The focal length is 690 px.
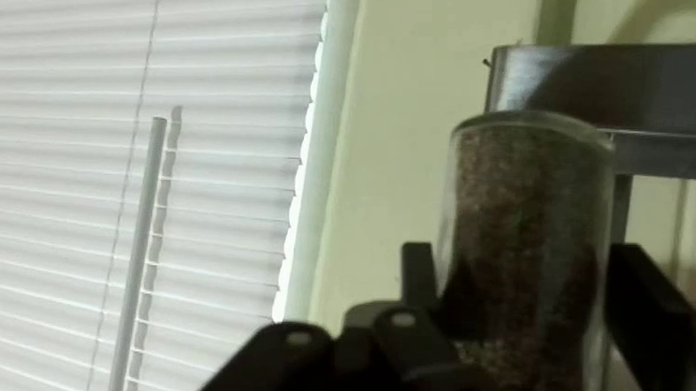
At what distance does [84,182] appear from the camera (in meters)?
0.570

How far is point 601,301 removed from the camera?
0.489ft

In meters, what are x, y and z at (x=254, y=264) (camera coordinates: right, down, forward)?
(-0.062, 0.047, 0.468)

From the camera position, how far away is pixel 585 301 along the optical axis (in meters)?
0.145

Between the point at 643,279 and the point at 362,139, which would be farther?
the point at 362,139

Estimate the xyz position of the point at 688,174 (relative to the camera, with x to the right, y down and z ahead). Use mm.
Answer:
(128, -8, 251)

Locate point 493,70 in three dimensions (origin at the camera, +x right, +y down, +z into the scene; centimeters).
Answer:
(4.7, -4.0, 21.9)

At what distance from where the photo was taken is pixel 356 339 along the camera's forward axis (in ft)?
0.414

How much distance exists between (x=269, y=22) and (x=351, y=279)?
0.808ft

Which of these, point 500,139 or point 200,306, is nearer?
point 500,139

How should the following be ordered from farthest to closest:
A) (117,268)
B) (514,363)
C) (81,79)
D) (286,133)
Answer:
1. (81,79)
2. (117,268)
3. (286,133)
4. (514,363)

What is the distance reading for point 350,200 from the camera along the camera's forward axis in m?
0.317

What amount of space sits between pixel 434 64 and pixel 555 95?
0.346 ft

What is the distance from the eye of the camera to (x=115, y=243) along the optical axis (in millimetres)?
539

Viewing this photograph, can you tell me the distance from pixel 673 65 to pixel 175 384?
404 mm

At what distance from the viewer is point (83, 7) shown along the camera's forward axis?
1.970ft

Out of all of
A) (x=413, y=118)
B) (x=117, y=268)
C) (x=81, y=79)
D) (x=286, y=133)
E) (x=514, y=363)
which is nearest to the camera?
(x=514, y=363)

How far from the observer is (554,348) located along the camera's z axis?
0.461 feet

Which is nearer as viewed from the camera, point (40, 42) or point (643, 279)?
point (643, 279)

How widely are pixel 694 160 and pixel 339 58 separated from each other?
0.264m

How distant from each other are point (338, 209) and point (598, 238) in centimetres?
18.1

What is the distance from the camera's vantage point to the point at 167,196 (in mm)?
518

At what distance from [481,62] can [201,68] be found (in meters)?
0.281
